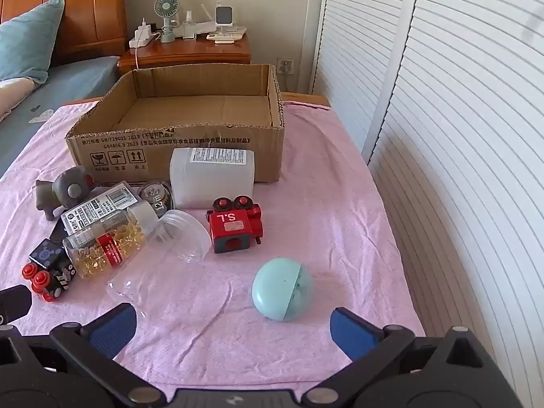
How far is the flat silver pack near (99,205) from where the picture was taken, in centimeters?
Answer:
About 30.9 centimeters.
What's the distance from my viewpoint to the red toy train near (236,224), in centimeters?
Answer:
About 28.3 centimeters.
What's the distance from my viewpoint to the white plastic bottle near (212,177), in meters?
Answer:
About 0.294 meters.
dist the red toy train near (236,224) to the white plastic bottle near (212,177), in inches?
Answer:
About 2.1 inches.
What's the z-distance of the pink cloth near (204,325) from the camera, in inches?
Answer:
About 9.7 inches.
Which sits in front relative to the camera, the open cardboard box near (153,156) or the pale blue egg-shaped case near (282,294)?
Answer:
The pale blue egg-shaped case.
